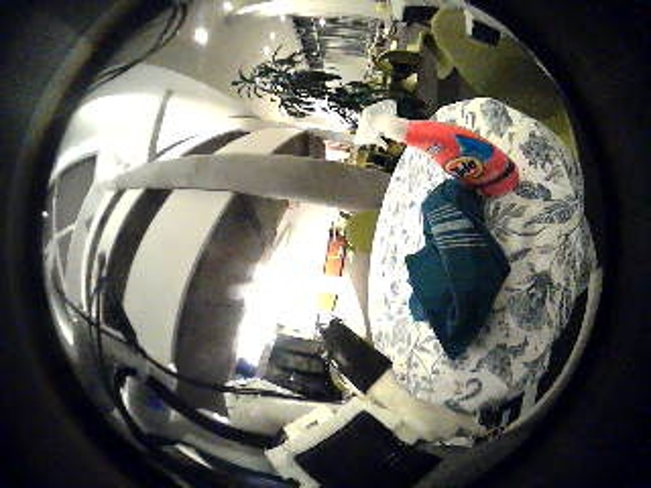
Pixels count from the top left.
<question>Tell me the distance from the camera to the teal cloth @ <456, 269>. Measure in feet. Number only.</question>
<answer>0.6</answer>
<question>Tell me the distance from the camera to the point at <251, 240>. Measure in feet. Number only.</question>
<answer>8.6</answer>
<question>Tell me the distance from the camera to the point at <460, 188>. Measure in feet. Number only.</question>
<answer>0.7</answer>
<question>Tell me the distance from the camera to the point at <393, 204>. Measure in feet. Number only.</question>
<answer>2.3</answer>
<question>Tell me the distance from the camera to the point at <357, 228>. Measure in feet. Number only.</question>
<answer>5.2</answer>
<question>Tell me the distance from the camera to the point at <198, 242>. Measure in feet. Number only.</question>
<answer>5.1</answer>
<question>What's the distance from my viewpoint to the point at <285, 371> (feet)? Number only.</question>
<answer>9.9</answer>
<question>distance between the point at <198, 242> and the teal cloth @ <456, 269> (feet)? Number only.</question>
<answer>7.1</answer>
